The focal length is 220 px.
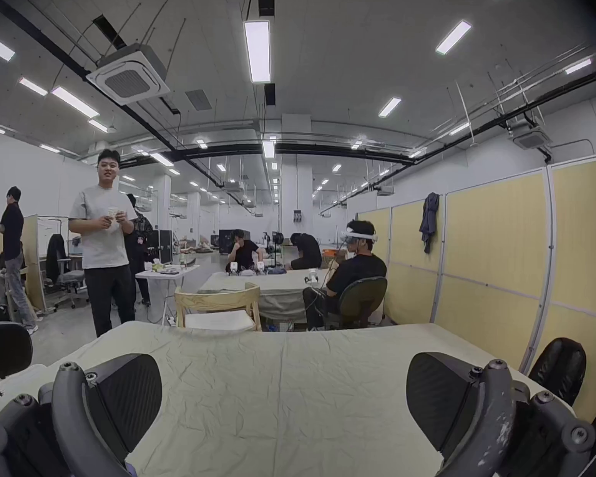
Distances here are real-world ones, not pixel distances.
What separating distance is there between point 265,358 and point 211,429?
45.5 cm

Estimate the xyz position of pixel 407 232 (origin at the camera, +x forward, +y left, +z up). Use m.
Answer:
(2.184, -1.187, 0.072)

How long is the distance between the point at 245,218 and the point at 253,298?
7.52 metres

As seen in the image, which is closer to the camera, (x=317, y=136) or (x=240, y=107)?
(x=240, y=107)

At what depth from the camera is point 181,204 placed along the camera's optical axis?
26.915 ft

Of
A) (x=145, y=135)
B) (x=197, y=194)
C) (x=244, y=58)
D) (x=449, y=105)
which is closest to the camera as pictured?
(x=244, y=58)

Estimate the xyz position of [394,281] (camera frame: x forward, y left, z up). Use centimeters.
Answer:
(237.8, -113.3, -48.8)

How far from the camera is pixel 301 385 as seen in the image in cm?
67.9

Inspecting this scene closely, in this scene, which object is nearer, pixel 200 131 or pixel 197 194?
pixel 200 131

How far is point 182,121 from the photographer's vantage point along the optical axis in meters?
6.42

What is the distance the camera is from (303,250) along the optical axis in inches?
144.99

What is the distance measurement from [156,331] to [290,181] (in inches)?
256.86

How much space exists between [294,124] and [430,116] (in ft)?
15.59

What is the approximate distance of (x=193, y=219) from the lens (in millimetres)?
8193

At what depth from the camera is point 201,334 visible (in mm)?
1058

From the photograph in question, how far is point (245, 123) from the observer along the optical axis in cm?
674.7

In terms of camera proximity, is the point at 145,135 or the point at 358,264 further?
the point at 145,135

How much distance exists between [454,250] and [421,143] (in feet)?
27.82

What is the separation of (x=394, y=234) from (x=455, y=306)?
1236 millimetres

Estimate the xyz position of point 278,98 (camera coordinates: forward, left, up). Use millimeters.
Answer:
(5859, 548, 4345)

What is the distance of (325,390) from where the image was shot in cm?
64.7

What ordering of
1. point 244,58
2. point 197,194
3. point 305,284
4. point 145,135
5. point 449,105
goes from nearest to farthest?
point 305,284, point 244,58, point 449,105, point 145,135, point 197,194

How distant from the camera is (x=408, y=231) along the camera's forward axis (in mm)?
2172
